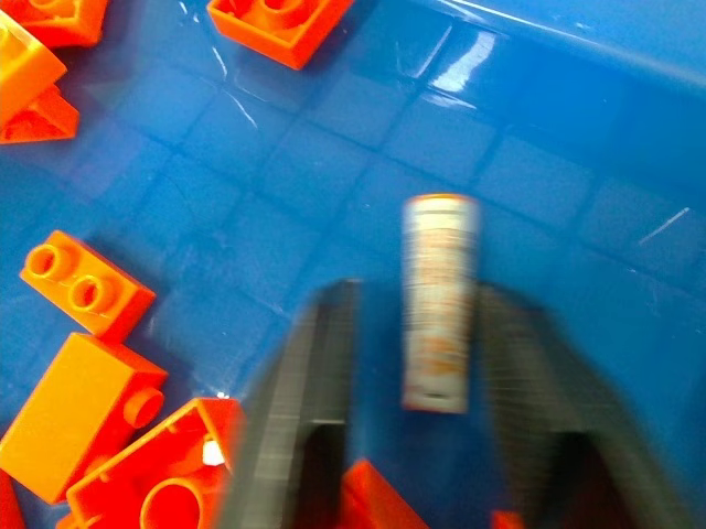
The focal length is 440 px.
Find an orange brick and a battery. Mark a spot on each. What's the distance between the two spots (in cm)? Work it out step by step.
Orange brick: pixel (96, 393), depth ≈ 9.7 cm
Battery: pixel (439, 220), depth ≈ 10.4 cm
Gap in the image plane ≈ 8.8 cm
Depth gap = 10.4 − 9.7 = 0.7 cm
Distance = √(gap in the image plane² + depth gap²) = √(8.8² + 0.7²) = 8.8 cm
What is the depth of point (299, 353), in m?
0.071
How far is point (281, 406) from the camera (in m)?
0.063
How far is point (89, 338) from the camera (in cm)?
10.3
